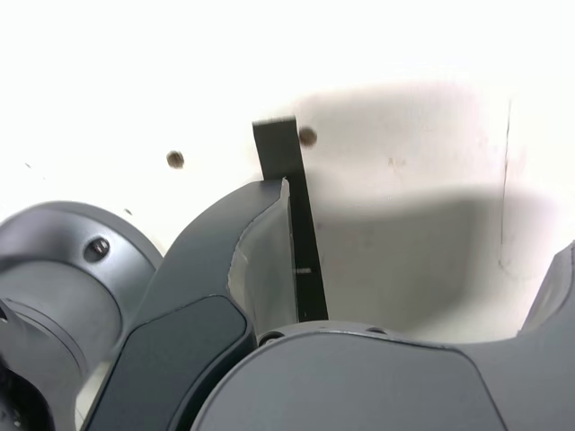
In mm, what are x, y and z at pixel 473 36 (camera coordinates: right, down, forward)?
(75, -71, 137)

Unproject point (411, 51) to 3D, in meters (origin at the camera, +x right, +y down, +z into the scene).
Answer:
(0.051, -0.067, 0.141)

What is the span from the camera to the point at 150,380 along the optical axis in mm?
60

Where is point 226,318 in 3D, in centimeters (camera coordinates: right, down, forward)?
(-1.1, 2.0, 6.9)

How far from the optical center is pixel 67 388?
14.5cm

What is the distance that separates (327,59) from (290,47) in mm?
16

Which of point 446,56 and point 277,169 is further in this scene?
point 277,169

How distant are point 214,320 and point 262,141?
0.352ft

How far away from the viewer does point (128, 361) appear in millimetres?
64

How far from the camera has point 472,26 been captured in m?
0.14

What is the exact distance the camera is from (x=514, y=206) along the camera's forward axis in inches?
6.55

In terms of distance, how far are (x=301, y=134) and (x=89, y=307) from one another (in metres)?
0.13

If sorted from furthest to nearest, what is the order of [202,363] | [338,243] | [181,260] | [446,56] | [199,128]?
[338,243], [199,128], [446,56], [181,260], [202,363]

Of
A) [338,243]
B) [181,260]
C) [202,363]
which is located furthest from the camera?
[338,243]

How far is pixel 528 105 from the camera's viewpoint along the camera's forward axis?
147 millimetres

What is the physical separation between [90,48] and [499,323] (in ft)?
0.82

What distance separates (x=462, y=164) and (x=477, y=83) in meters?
0.04

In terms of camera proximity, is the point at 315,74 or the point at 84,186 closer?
the point at 315,74

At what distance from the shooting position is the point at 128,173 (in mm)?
173

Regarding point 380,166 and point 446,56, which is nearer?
point 446,56

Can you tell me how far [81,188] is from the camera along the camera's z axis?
0.587 ft

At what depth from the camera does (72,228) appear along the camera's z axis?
0.570 feet

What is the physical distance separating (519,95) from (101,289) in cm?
21.2
